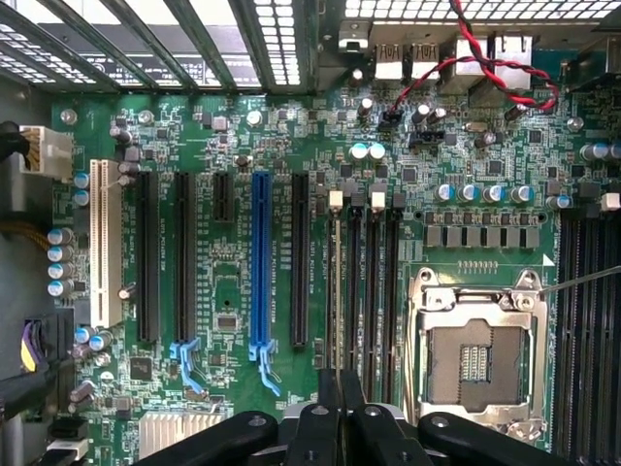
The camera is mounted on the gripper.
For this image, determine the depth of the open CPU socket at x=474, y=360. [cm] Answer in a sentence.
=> In this image, the depth of the open CPU socket at x=474, y=360 is roughly 20.6 centimetres.
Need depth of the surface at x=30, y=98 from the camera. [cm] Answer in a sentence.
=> Looking through the camera, the surface at x=30, y=98 is about 19.8 centimetres away.
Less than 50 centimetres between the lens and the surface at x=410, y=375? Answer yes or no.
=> Yes
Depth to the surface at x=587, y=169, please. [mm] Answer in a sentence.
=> Seen from the camera, the surface at x=587, y=169 lies at a depth of 204 millimetres.
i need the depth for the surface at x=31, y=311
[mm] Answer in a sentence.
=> The estimated depth of the surface at x=31, y=311 from the camera is 199 millimetres.
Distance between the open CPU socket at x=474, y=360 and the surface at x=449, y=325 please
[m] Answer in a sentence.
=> The open CPU socket at x=474, y=360 and the surface at x=449, y=325 sit about 0.025 metres from each other.
